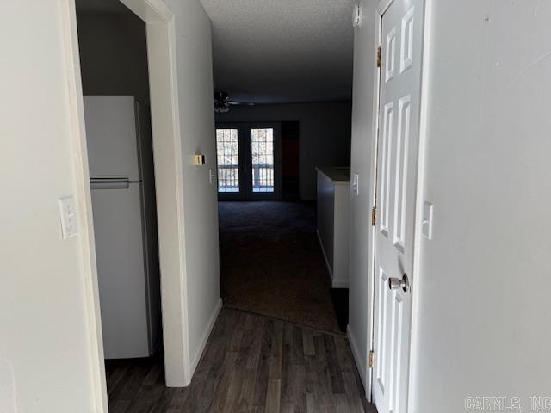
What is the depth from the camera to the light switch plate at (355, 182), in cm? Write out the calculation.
Opposite edges: (355, 172), (355, 194)
Actual size parallel to the image plane ≈ 14.9 cm
Size in the image = 194 - 172 = 22 px
Focal length ≈ 360 px
Depth = focal length * actual size / size in the image = 360 * 14.9 / 22 = 243.8 cm
